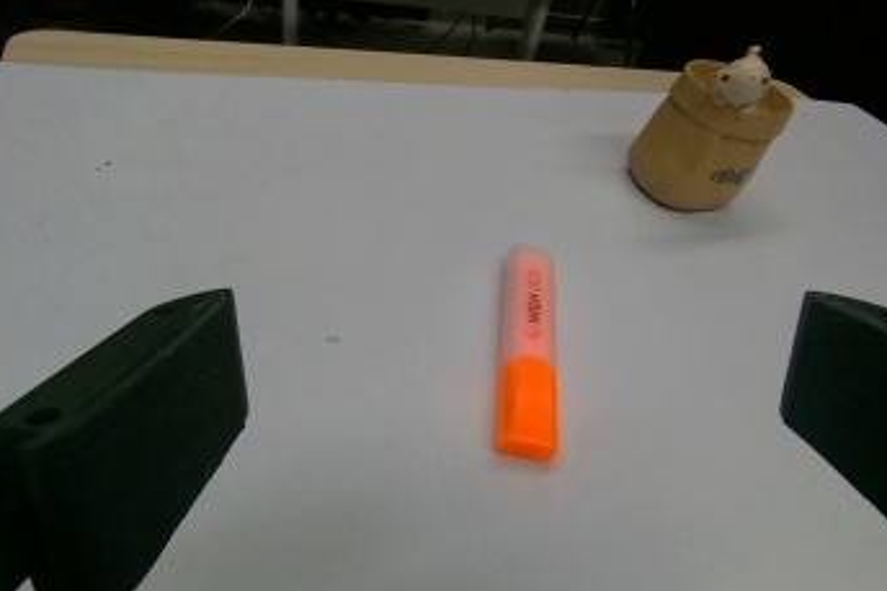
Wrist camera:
Before I do anything, I need to know how wide the orange highlighter seen at (527, 349) is. (Unit: millimeters) 23
